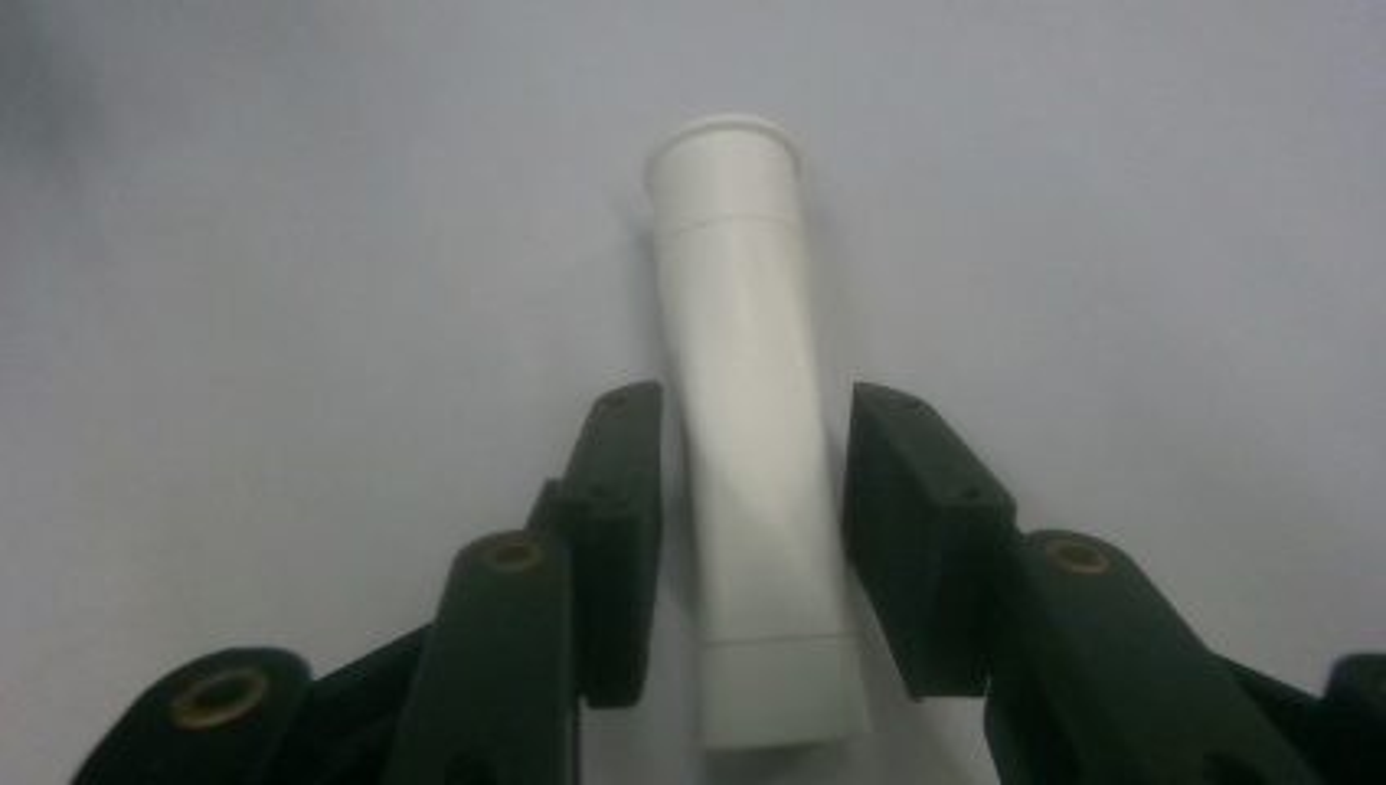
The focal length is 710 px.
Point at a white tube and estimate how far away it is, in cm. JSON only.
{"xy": [782, 665], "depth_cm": 8.4}
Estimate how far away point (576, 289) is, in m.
0.129
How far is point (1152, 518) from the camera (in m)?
0.111
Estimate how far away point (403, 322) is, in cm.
12.7
